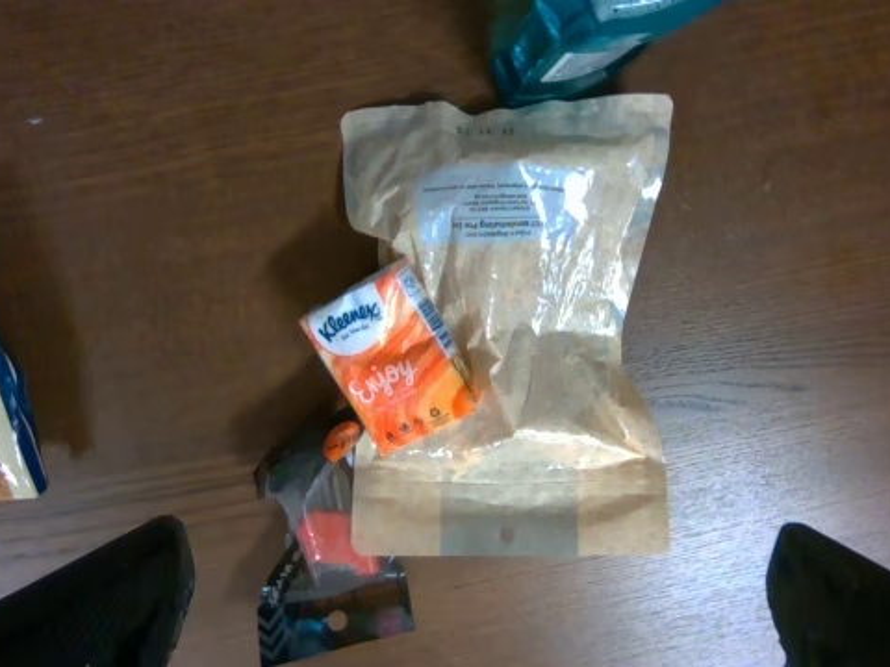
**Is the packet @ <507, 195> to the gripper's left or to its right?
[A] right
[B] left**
[A] right

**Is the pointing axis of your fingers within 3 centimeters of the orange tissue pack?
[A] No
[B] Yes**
[A] No

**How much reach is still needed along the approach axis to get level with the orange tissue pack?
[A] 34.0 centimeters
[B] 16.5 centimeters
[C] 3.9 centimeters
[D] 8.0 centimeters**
[B] 16.5 centimeters

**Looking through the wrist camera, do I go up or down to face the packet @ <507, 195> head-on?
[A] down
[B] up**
[B] up

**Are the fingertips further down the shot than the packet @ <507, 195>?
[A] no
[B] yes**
[B] yes

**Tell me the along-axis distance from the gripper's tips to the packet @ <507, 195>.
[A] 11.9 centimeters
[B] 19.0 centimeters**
[B] 19.0 centimeters

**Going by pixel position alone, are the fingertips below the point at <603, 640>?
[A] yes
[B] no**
[B] no

